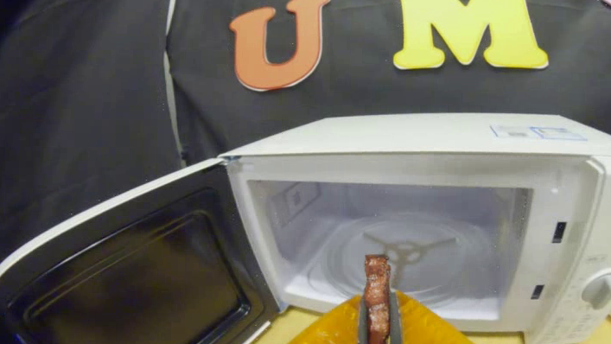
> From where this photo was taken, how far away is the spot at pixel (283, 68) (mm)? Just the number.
704
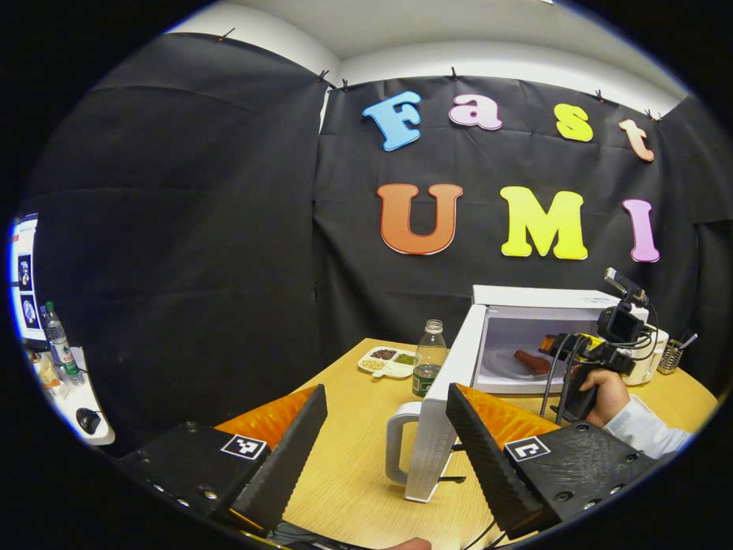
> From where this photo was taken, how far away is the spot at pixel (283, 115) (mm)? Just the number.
746
